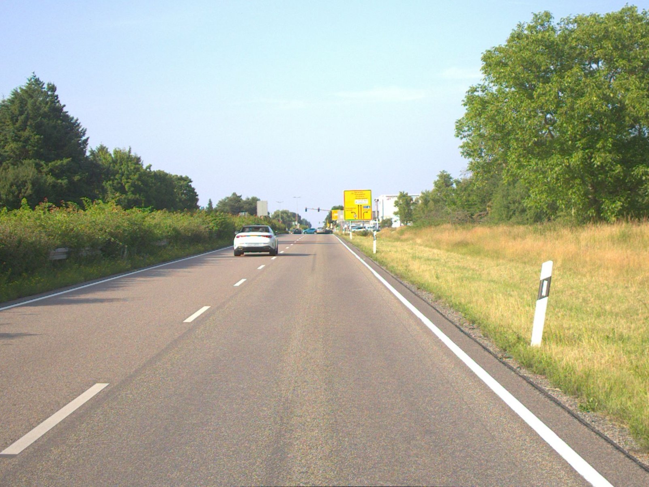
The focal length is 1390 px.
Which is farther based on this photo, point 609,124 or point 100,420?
point 609,124

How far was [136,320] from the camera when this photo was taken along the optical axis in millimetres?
21146

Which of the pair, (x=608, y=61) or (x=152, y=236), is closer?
(x=152, y=236)

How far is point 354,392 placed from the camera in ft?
40.7

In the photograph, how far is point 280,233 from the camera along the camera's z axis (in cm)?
6102

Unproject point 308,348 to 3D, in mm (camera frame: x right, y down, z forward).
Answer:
(-197, 1241, 16510)

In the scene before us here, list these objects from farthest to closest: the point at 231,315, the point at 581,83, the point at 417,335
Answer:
the point at 581,83 > the point at 231,315 > the point at 417,335

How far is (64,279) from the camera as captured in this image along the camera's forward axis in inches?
1255

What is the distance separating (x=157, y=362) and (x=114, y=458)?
18.0 ft

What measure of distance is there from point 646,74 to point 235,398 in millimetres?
49342

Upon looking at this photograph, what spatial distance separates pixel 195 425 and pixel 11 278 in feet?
59.7

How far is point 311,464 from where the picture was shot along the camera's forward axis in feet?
28.8

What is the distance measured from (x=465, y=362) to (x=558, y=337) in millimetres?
2008

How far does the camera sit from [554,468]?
860cm

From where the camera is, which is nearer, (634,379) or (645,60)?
(634,379)

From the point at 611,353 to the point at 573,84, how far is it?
1689 inches

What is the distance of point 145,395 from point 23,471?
12.2 feet

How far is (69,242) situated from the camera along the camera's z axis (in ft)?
118

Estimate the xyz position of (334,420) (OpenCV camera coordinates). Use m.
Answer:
(0.08, 1.34, 10.61)

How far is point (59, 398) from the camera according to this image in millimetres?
11723

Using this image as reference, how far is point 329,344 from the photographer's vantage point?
17.1 meters

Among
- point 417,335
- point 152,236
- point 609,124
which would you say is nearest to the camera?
point 417,335

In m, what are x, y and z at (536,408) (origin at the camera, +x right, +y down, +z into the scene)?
(1.75, 1.35, 11.44)
